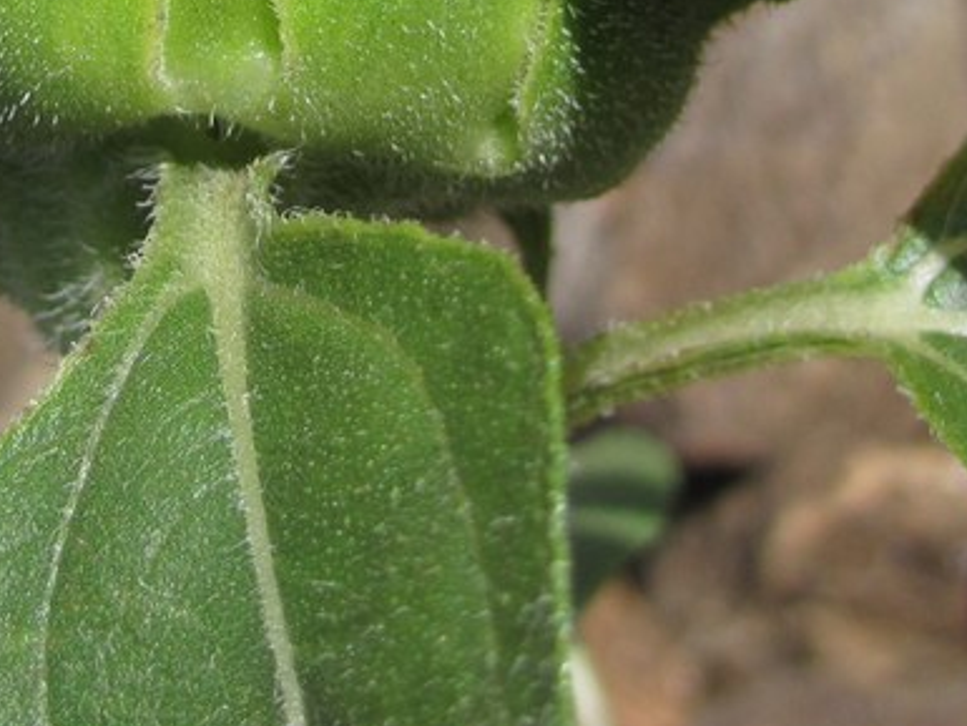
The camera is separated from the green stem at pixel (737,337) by 16.6 cm.
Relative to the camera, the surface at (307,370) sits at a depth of 13.7 cm.
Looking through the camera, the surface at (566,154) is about 14.6 cm away.
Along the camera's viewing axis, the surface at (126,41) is 14.2 cm out.
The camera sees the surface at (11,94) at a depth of 14.3 cm.
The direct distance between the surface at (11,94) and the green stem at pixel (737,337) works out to 4.0 cm.
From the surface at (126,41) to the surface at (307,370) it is 1.4 cm.
